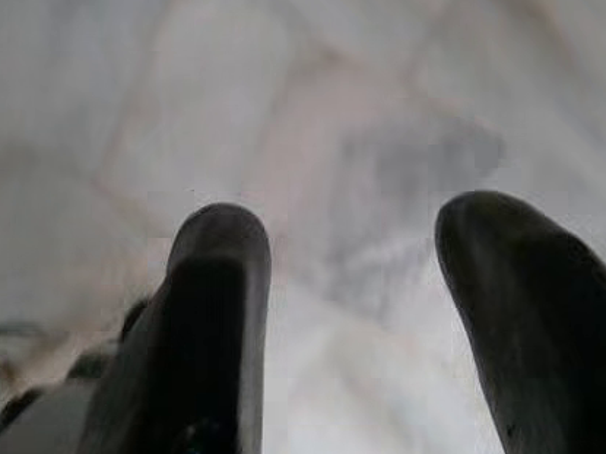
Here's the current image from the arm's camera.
The distance between the lens and the tiled floor at (374, 85) is 664 mm.
From the viewpoint of this photo, pixel (29, 54) is 642 mm away.
Pixel (351, 91) has a depth from the camera of 662 mm.
Pixel (285, 410) and pixel (383, 399) sit about 108 mm from each other.
